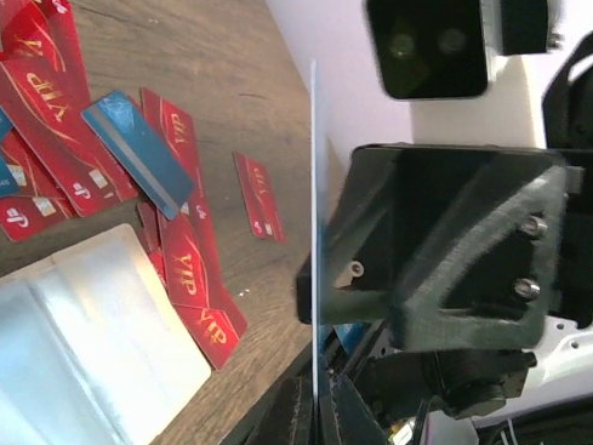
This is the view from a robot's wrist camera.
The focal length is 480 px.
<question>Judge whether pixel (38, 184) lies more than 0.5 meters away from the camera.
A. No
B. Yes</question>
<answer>A.</answer>
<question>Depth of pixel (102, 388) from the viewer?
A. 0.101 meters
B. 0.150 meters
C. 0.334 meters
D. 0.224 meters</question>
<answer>D.</answer>
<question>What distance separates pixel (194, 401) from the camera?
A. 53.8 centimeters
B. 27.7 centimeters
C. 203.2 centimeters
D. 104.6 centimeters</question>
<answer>B.</answer>
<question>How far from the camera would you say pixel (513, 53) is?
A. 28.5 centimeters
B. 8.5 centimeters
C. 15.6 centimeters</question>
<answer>C.</answer>
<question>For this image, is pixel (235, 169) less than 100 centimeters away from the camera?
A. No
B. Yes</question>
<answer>B.</answer>
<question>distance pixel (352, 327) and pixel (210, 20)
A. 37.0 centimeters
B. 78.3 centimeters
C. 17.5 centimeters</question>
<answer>A.</answer>
